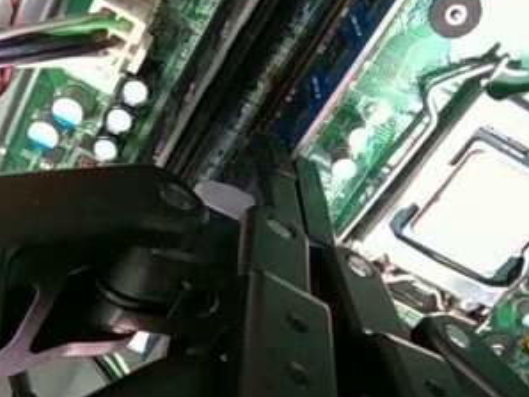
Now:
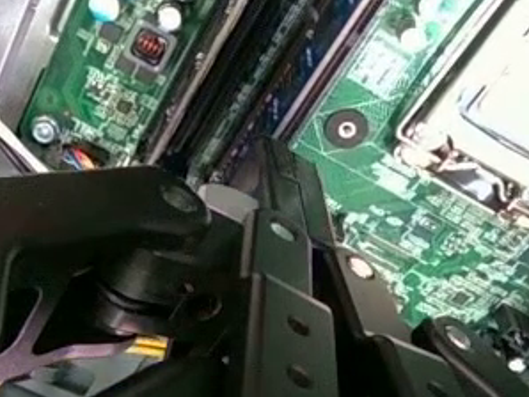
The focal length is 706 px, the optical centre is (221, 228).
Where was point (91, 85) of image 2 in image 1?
hidden
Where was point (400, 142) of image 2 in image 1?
hidden
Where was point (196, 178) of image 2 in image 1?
hidden
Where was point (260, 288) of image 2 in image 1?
on the gripper
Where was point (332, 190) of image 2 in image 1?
hidden
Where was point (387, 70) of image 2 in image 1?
hidden
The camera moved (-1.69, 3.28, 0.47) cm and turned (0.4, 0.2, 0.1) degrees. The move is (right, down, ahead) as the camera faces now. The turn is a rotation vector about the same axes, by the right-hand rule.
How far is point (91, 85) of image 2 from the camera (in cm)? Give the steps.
Same point in image 1: hidden, so can't triangulate
Depth by eye ≈ 19.3 cm
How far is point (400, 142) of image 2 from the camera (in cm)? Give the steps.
Same point in image 1: hidden, so can't triangulate
Depth by eye ≈ 19.6 cm
